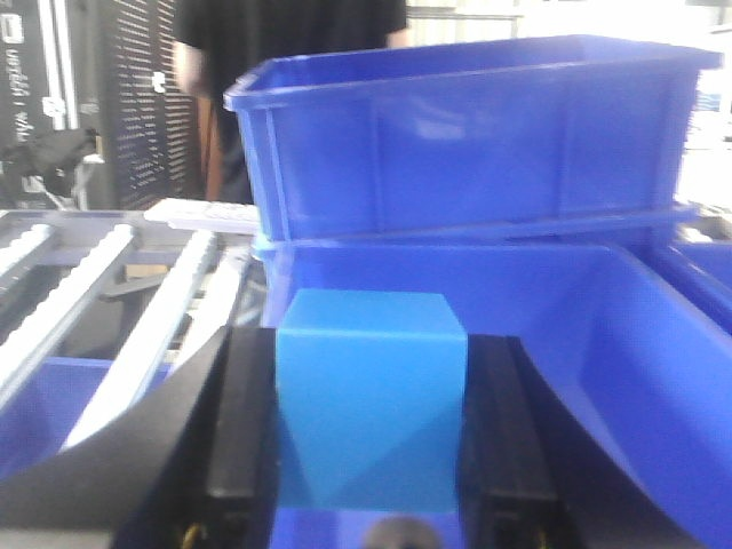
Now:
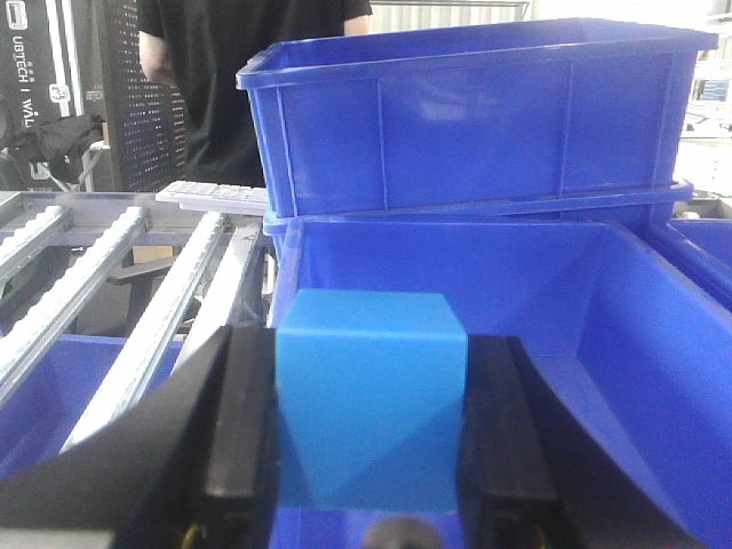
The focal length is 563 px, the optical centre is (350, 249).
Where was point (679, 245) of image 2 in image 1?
[683, 268]
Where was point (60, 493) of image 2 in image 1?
on the gripper
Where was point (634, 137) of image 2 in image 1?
[635, 158]
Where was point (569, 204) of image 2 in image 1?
[569, 226]
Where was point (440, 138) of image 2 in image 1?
[437, 159]
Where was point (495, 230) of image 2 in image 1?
[494, 253]
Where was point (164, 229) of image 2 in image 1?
[154, 247]
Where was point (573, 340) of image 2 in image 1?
[575, 366]
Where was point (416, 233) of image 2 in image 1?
[412, 257]
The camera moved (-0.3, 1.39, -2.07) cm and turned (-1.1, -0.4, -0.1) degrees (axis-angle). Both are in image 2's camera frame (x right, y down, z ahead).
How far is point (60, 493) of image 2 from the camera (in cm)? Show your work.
Match in image 1: it moves with the camera, so can't triangulate
Estimated depth ≈ 6.5 cm
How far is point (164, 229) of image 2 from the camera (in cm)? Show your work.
Match in image 1: (154, 247)
Lens distortion: small
Corrected for the turn = (154, 247) rotated by (1.1, 0.4, 0.1) degrees = (158, 236)
Parallax in y = 236 − 229 = 7 px, too small to triangulate
Estimated depth ≈ 105.4 cm
